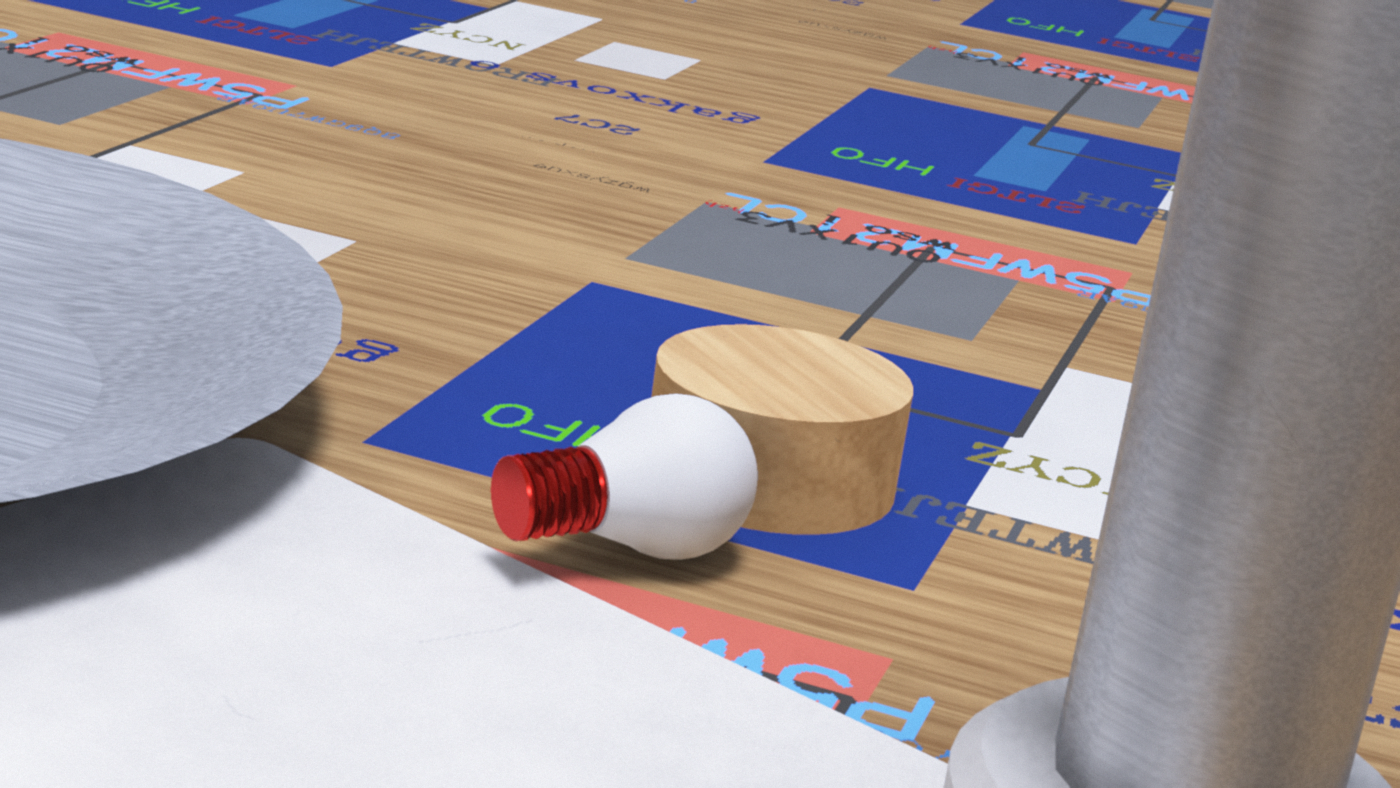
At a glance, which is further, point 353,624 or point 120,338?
point 120,338

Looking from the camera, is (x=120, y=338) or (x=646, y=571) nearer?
(x=646, y=571)

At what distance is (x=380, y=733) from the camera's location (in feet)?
1.227

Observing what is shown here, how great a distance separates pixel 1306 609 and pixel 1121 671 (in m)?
0.027

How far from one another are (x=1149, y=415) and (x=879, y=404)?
7.02 inches

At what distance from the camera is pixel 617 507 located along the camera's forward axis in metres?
0.430

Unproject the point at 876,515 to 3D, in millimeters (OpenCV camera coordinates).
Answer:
(38, 26, 480)

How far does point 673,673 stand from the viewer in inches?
15.99

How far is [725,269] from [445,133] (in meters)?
0.136

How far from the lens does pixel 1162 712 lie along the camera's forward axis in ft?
0.987

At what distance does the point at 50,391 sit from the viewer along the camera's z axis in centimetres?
47.7

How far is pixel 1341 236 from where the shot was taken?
27.3 centimetres

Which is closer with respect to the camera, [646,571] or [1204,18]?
[646,571]

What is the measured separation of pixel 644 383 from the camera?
53.8cm

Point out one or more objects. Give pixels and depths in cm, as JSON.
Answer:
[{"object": "bulb", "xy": [637, 481], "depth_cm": 43.0}]

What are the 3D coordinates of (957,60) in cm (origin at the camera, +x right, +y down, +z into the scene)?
(10.5, -13.5, 91.7)

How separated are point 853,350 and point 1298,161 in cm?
23.4

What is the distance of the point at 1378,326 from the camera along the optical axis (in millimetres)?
277
